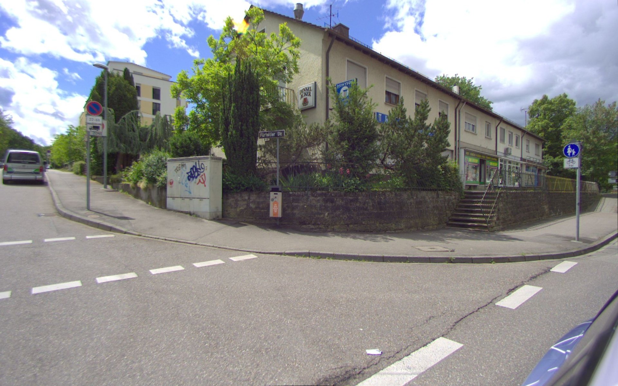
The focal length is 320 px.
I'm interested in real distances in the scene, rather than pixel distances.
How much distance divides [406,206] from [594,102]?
130 feet

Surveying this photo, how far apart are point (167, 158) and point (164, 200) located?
1626mm

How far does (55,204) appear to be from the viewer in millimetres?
11195

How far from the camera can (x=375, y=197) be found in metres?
10.1

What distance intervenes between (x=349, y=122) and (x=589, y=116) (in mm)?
40049

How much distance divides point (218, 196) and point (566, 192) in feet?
78.7

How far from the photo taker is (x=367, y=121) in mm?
10005

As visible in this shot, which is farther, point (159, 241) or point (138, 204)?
point (138, 204)

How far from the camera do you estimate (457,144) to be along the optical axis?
73.6 feet

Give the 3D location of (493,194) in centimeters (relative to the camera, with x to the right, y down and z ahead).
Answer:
(764, 21, 1295)

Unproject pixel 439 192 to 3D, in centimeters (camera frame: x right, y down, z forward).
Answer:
(525, 11, 1243)

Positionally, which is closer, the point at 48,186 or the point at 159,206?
the point at 159,206

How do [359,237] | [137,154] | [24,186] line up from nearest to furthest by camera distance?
[359,237] → [24,186] → [137,154]

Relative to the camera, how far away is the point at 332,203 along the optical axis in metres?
9.69

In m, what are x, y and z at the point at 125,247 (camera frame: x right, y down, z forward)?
(-3.54, 1.11, 6.29)

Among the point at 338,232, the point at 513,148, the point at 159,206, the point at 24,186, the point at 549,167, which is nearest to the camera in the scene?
the point at 338,232

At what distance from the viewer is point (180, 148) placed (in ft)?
36.3

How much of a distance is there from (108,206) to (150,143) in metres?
10.7

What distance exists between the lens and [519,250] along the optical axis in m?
7.69

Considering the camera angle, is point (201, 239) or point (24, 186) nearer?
point (201, 239)

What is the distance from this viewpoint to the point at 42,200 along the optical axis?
12036mm

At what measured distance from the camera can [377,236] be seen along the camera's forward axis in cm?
874

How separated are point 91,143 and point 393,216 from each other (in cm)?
2220
